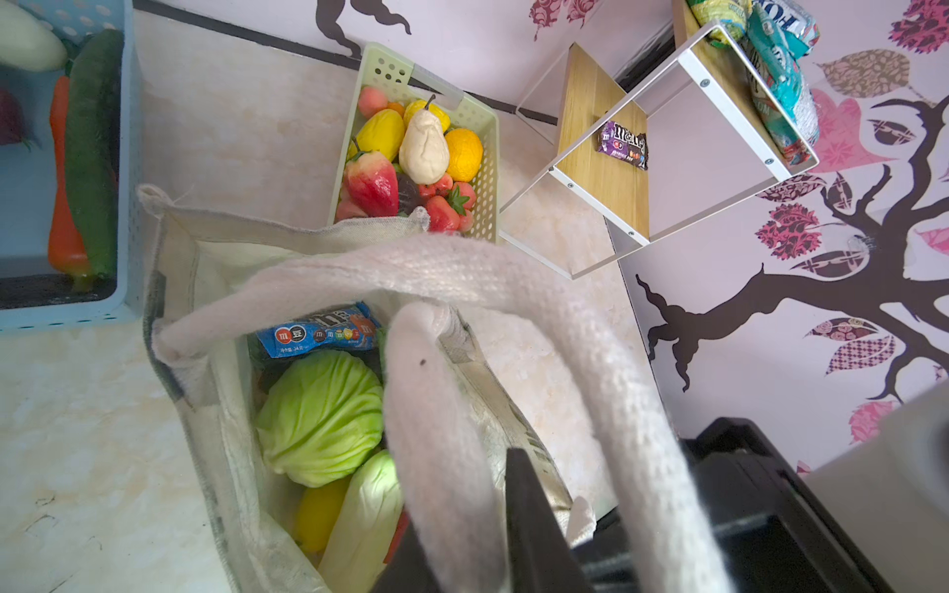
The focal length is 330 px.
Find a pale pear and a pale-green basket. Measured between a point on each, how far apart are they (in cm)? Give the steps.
Pale pear: pixel (424, 148), depth ≈ 41.9 cm
Pale-green basket: pixel (491, 153), depth ≈ 51.0 cm
Offset across the image ≈ 9.2 cm
Depth offset = 51.0 - 41.9 = 9.1 cm
Distance = √(offset across the image² + depth offset²) = √(9.2² + 9.1²) = 12.9 cm
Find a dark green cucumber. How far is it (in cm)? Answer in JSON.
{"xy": [93, 153], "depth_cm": 25.8}
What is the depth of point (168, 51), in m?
0.38
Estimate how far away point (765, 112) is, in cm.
35.6
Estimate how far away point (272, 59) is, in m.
0.44
